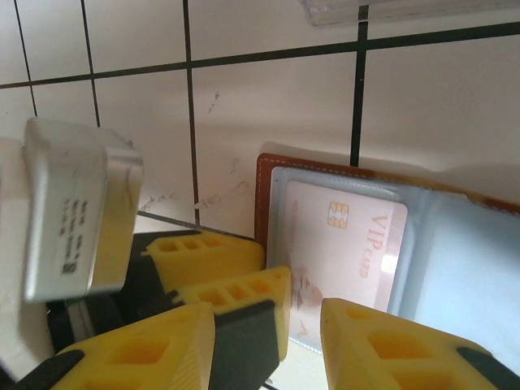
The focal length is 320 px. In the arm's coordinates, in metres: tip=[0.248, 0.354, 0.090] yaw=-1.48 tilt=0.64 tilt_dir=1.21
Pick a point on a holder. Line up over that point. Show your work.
Holder: pixel (268, 195)
Spot straight below the gripper: (349, 245)
Gap right in the picture ≈ -0.046 m
Gap up in the picture ≈ 0.019 m
Picture right, in the arm's axes = (cos(yaw), sin(yaw)) = (cos(-1.48), sin(-1.48)) = (0.091, -0.996)
Picture up, in the arm's axes = (-sin(yaw), cos(yaw)) = (0.996, 0.091)
Move = gap right * picture right + gap up * picture up = -0.046 * (0.091, -0.996) + 0.019 * (0.996, 0.091) = (0.015, 0.048) m
Goal = tip + move = (0.248, 0.354) + (0.015, 0.048) = (0.263, 0.402) m
Distance to move = sqrt(0.015^2 + 0.048^2) = 0.050 m
Lined up already (within 0.02 m)? 0.050 >= 0.02, so no
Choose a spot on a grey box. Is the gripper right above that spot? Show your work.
Grey box: pixel (73, 211)
Spot straight below the gripper: (349, 245)
Gap right in the picture ≈ -0.035 m
Gap up in the picture ≈ 0.035 m
Picture right, in the arm's axes = (cos(yaw), sin(yaw)) = (cos(-1.48), sin(-1.48)) = (0.091, -0.996)
Picture up, in the arm's axes = (-sin(yaw), cos(yaw)) = (0.996, 0.091)
Move = gap right * picture right + gap up * picture up = -0.035 * (0.091, -0.996) + 0.035 * (0.996, 0.091) = (0.032, 0.038) m
Goal = tip + move = (0.248, 0.354) + (0.032, 0.038) = (0.280, 0.392) m
Distance to move = sqrt(0.032^2 + 0.038^2) = 0.050 m
Lined up (within 0.02 m)? 0.050 >= 0.02, so no
